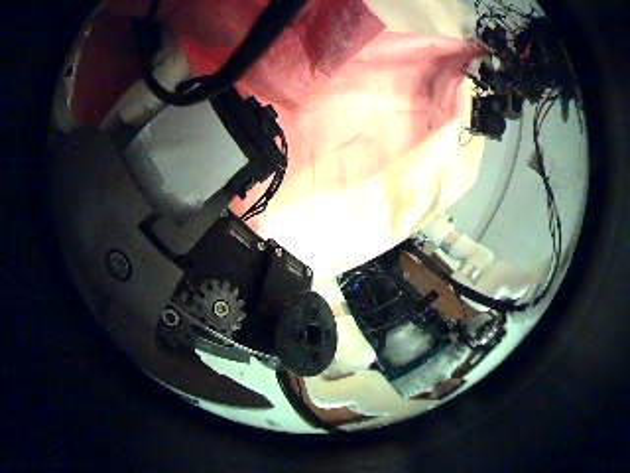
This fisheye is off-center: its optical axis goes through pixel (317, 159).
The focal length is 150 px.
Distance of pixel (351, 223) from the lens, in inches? 11.2 inches
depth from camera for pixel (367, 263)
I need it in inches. 18.6 inches
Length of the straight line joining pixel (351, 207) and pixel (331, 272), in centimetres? 23.0 centimetres
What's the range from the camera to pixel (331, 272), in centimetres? 34.0 centimetres
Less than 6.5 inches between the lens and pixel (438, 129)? nope
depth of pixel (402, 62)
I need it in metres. 0.194 metres
